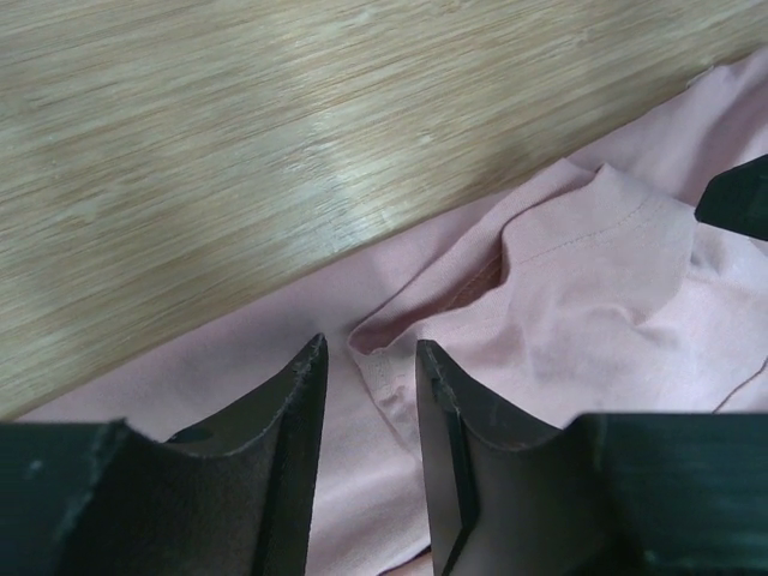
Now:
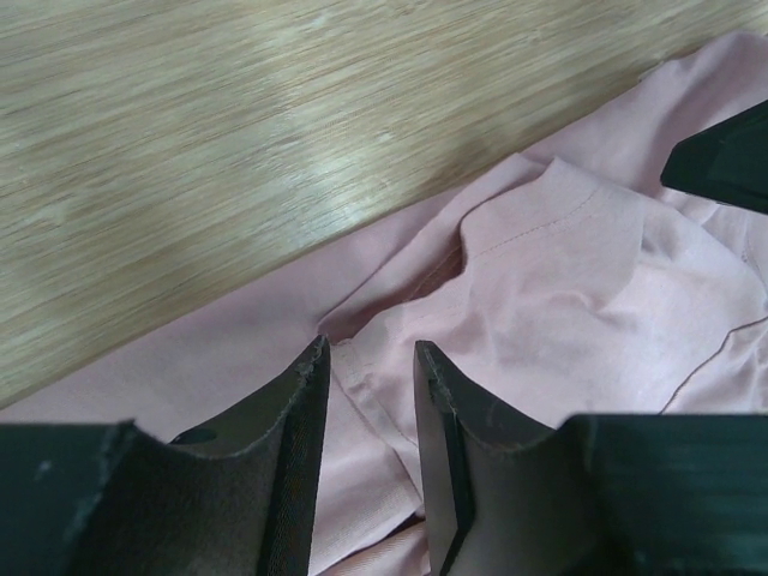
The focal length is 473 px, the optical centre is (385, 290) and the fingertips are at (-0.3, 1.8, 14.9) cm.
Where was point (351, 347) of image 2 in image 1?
[384, 357]
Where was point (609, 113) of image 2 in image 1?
[656, 119]
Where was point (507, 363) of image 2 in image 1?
[543, 377]
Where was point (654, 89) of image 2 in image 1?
[703, 95]
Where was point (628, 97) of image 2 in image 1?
[675, 103]
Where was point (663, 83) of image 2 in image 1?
[711, 89]
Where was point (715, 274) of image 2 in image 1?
[761, 290]
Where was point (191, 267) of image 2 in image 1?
[223, 269]
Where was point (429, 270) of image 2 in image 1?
[467, 279]
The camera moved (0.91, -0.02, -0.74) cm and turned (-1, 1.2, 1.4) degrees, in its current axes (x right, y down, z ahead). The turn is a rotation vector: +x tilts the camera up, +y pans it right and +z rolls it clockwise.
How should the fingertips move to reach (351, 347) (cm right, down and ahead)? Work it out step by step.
Same point in image 1: (384, 357)
Lens distortion: small
Corrected for the turn = (384, 357) rotated by (1, -1.2, -1.4) degrees = (376, 349)
Shift in x = 376 - 351 = 25 px
Pixels from centre = 376 - 385 = -9 px
Depth = (focal length * move right - pixels from centre * move ahead) / shift = (473 * 0.91 - (-9) * (-0.74)) / 25 = (430.43 - 6.66) / 25 = 423.77 / 25 = 17.0 cm
Right of the camera = (x - centre x) * depth / focal length = (351 - 385) * 17.0 / 473 = -1.2 cm
Down from the camera = (y - centre y) * depth / focal length = (347 - 290) * 17.0 / 473 = 2.0 cm
Offset = (right, down, depth) - fingertips = (-1.2, 2.0, 17.0) - (-0.3, 1.8, 14.9) = (-0.9, 0.2, 2.1) cm
Between the fingers? maybe
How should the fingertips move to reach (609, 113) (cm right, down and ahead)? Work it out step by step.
Same point in image 1: (656, 119)
Lens distortion: small
Corrected for the turn = (656, 119) rotated by (1, -1.2, -1.4) degrees = (640, 105)
Shift in x = 640 - 609 = 31 px
Pixels from centre = 640 - 385 = 255 px
Depth = (focal length * move right - pixels from centre * move ahead) / shift = (473 * 0.91 - 255 * (-0.74)) / 31 = (430.43 - (-188.7)) / 31 = 619.13 / 31 = 20.0 cm
Right of the camera ≈ 9.6 cm
Down from the camera ≈ -7.6 cm
Offset = (right, down, depth) - fingertips = (9.6, -7.6, 20.0) - (-0.3, 1.8, 14.9) = (9.9, -9.4, 5.1) cm
Between the fingers? no
